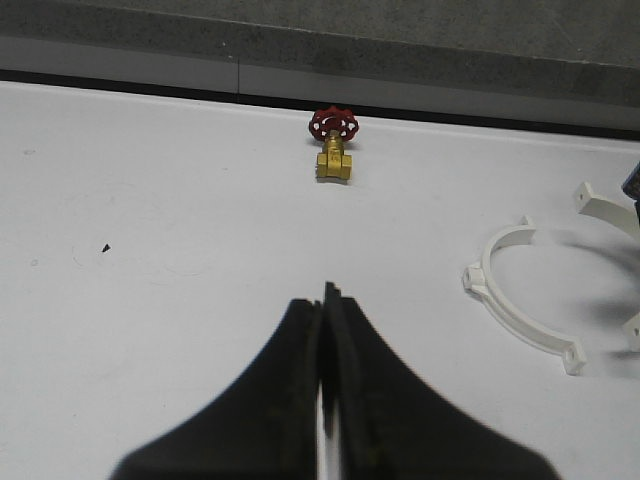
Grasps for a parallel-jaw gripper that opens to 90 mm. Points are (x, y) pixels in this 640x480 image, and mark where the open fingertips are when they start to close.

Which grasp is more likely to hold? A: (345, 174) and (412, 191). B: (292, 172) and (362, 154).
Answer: B

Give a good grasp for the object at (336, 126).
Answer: [[312, 147], [352, 151]]

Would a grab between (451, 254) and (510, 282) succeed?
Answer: Yes

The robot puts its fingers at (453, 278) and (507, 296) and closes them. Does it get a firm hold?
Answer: Yes

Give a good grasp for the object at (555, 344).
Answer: [[481, 328], [506, 281]]

